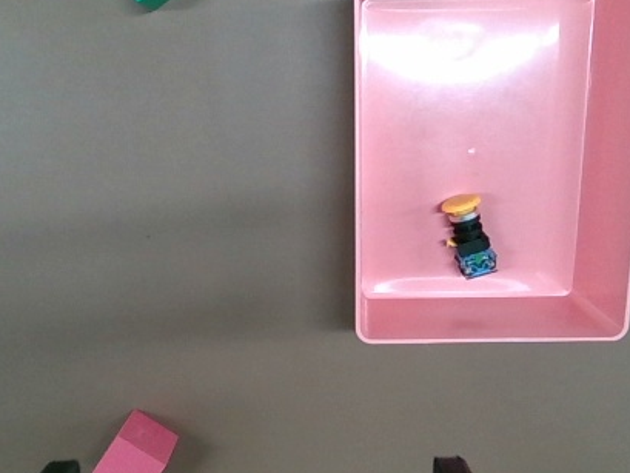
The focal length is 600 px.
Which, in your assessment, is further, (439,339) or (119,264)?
(119,264)

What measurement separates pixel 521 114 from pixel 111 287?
457mm

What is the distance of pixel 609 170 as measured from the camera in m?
0.551

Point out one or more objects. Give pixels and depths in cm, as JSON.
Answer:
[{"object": "pink tray", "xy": [502, 322], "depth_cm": 57.3}, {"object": "button", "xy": [467, 238], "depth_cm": 59.1}]

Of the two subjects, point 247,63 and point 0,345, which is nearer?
point 247,63

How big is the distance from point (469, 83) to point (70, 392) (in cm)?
54.3

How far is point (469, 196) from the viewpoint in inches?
23.71

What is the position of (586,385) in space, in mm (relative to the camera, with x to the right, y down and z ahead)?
(294, 163, 650)

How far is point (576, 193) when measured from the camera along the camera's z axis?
1.981 ft

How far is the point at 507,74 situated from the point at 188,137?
0.318 meters

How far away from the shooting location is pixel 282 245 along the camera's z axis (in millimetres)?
622

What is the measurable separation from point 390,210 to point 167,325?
10.64 inches

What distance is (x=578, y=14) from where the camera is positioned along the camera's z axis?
0.567 meters

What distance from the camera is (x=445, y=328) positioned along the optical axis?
22.18 inches

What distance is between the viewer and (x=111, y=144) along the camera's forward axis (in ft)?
1.975

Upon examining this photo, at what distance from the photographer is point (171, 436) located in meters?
0.664

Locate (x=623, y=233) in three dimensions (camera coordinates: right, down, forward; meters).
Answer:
(0.272, -0.003, 0.532)

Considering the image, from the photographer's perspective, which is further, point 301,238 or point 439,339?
point 301,238
